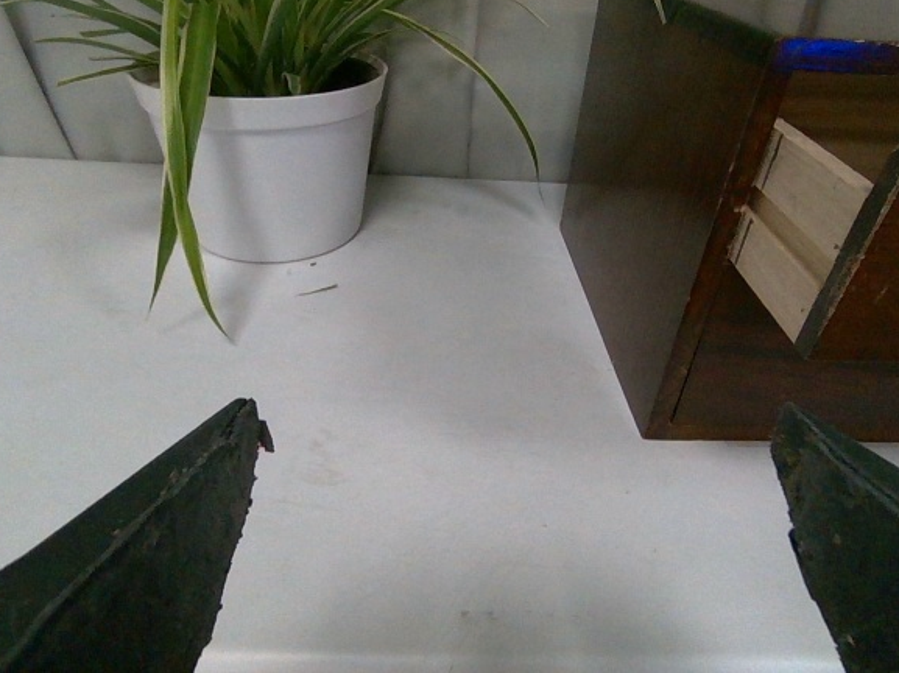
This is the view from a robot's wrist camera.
Given the gripper's current pointing direction, how far ahead of the fingertips is the drawer located at (843, 256)? Give it in metres. Reply in plain English.
Answer: Along the gripper's pointing direction, the drawer located at (843, 256) lies ahead of the fingertips by 0.101 m.
Is the drawer located at (843, 256) left or right of the gripper, and by how much? Give it in metres. Reply in plain English.
Answer: The lateral move that lines the hand up with the drawer located at (843, 256) is 0.116 m to the right.
